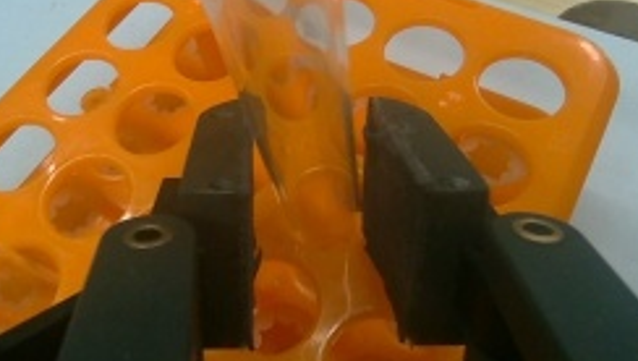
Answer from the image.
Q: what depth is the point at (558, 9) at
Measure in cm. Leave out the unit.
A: 23.0
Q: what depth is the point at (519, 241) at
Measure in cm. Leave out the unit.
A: 7.3
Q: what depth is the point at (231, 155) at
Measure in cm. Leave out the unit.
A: 8.3
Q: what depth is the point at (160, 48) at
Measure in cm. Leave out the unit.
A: 13.5
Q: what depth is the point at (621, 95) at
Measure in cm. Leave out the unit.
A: 18.5
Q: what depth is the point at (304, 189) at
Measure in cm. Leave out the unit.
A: 8.9
